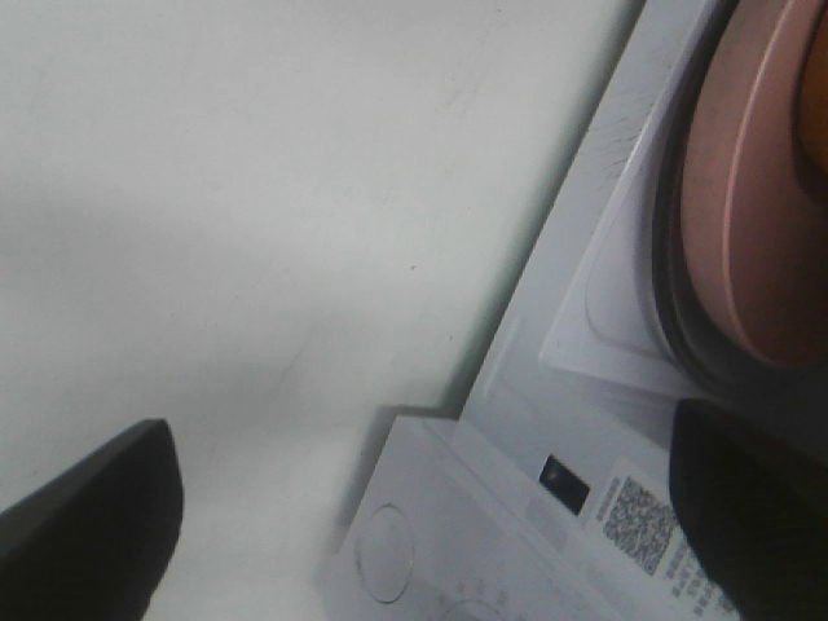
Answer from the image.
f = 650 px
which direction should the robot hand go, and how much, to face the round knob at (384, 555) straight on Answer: Left: 0.009 meters and down: 0.111 meters.
